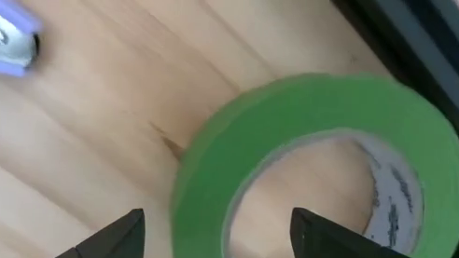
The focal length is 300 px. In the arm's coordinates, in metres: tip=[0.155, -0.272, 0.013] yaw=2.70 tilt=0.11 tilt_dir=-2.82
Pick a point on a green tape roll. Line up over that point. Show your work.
Green tape roll: pixel (312, 107)
Going straight down, the gripper lands at: (219, 214)
Offset right in the image ≈ 0.031 m
Offset up in the image ≈ 0.040 m
Image right, in the arm's axes = (cos(yaw), sin(yaw)) = (cos(2.70), sin(2.70)) = (-0.904, 0.427)
Image up, in the arm's axes = (-sin(yaw), cos(yaw)) = (-0.427, -0.904)
Move = offset right · image right + offset up · image up = 0.031 · (-0.904, 0.427) + 0.040 · (-0.427, -0.904) = (-0.045, -0.023) m
Goal = tip + move = (0.155, -0.272) + (-0.045, -0.023) = (0.110, -0.295) m
Length of the move = √((-0.045)² + (-0.023)²) = 0.051 m
Lined up before moving (within 0.02 m)? 0.051 ≥ 0.02, so no
